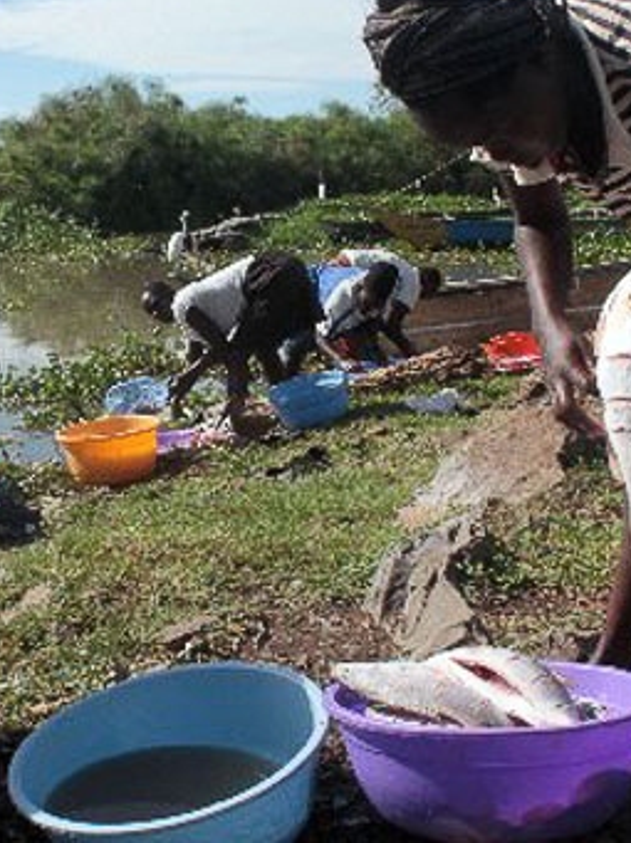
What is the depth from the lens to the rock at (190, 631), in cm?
385.0
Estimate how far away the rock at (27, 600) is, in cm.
448.0
